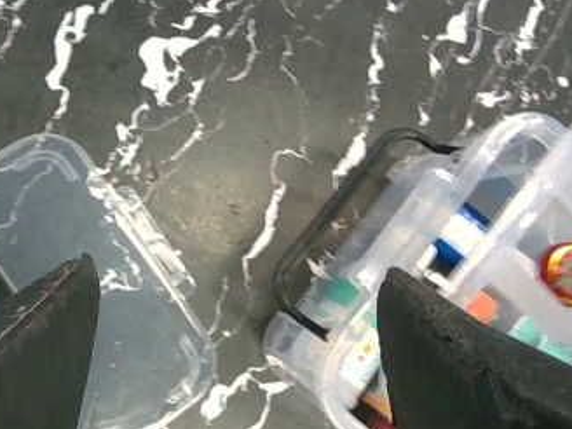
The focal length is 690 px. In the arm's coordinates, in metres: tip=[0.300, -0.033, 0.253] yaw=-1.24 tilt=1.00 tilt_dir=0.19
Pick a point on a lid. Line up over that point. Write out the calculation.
Lid: at (35, 206)
Going straight down, the gripper lands at: (149, 274)
Offset right in the image ≈ -0.063 m
Offset up in the image ≈ 0.035 m
Image right, in the arm's axes = (cos(yaw), sin(yaw)) = (cos(-1.24), sin(-1.24)) = (0.325, -0.946)
Image up, in the arm's axes = (-sin(yaw), cos(yaw)) = (0.946, 0.325)
Move = offset right · image right + offset up · image up = -0.063 · (0.325, -0.946) + 0.035 · (0.946, 0.325) = (0.013, 0.071) m
Target = tip + move = (0.300, -0.033) + (0.013, 0.071) = (0.313, 0.038) m
Distance to move = √(0.013² + 0.071²) = 0.072 m
Lined up before the move (within 0.02 m)? 0.072 ≥ 0.02, so no
